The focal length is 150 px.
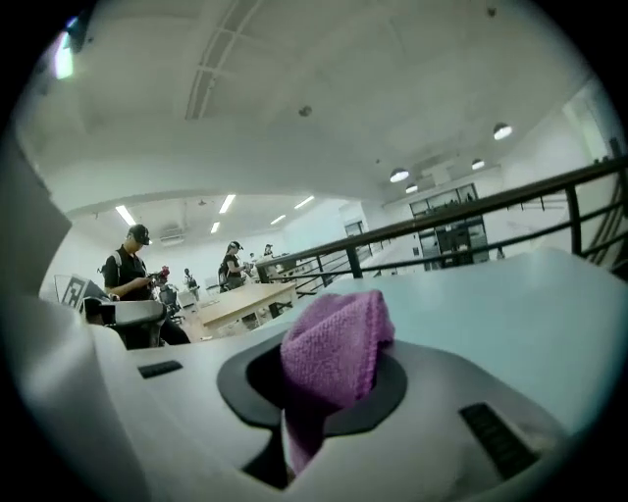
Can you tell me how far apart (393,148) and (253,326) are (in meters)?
5.729

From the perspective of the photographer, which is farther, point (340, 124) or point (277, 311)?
point (340, 124)

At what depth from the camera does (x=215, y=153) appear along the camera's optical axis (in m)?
1.771

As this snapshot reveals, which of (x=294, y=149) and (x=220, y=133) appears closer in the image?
(x=220, y=133)

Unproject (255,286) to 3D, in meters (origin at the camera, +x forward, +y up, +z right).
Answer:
(1.713, -0.489, -0.732)

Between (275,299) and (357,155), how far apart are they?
4384 millimetres

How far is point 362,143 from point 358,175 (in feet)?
4.372

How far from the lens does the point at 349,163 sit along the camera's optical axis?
13.442 feet

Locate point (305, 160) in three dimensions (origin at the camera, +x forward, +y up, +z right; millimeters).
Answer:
(3094, 1992, -217)

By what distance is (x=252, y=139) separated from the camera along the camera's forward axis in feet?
7.266

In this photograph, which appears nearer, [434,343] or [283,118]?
[434,343]

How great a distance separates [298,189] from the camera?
2.938m

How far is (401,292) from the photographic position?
0.540 meters

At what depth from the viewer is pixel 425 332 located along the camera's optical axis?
0.285 m

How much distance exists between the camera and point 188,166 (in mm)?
1495

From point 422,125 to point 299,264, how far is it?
477.9cm

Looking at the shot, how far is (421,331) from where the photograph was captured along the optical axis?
0.967 feet

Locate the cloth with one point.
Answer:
[334, 352]
